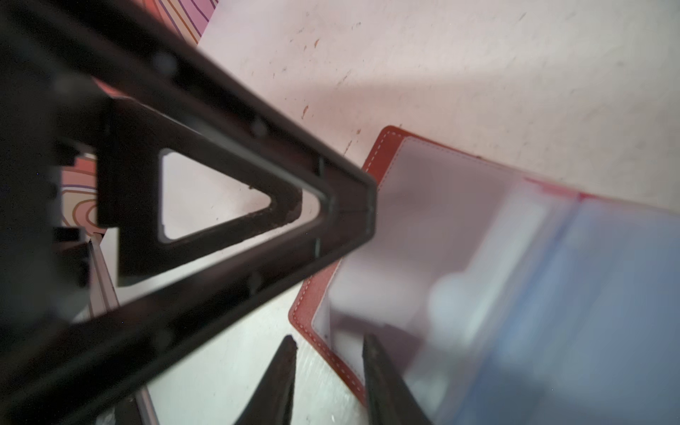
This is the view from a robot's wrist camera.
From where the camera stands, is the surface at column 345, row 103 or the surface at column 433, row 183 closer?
the surface at column 433, row 183
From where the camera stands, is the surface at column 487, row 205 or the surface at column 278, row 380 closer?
the surface at column 278, row 380
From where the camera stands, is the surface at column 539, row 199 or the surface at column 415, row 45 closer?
the surface at column 539, row 199
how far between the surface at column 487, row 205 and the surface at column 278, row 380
roughly 3.7 in
